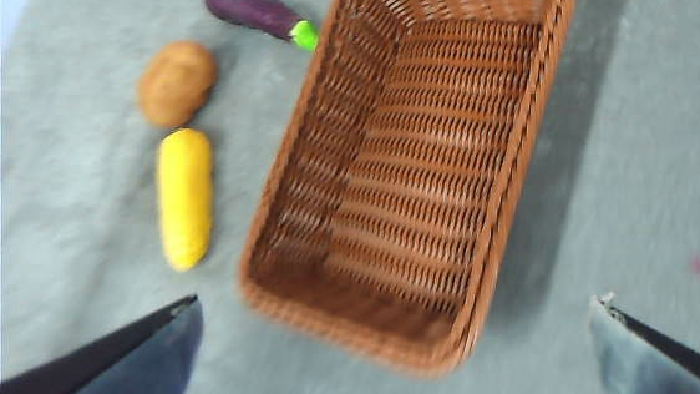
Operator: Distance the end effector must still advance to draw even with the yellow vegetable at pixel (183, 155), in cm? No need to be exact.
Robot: The yellow vegetable at pixel (183, 155): 37 cm.
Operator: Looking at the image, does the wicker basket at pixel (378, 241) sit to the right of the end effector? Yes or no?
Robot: No
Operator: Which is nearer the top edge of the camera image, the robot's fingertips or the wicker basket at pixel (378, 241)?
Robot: The wicker basket at pixel (378, 241) is closer to the top edge than the robot's fingertips.
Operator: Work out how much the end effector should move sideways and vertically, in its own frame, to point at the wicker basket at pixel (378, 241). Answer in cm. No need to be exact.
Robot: Go 2 cm left and 11 cm down.
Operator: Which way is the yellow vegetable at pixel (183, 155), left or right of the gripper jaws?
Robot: Confirmed: left.
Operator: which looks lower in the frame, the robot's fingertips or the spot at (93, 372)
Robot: The spot at (93, 372) is lower in the frame.
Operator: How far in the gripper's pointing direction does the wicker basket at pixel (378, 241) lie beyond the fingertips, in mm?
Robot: The wicker basket at pixel (378, 241): 267 mm.
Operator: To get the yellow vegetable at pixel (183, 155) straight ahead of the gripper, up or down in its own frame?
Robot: The gripper should go down.
